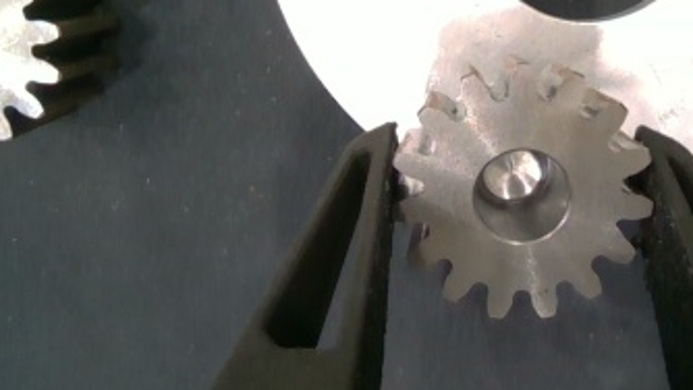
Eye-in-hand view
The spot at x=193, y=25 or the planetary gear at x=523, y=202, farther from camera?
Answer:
spot at x=193, y=25
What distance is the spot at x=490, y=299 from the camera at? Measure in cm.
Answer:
11.3
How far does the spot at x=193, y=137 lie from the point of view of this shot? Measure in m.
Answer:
0.164
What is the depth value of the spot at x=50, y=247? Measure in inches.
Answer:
7.0
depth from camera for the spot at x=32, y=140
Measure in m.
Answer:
0.169
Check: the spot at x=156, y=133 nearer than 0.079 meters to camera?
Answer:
no
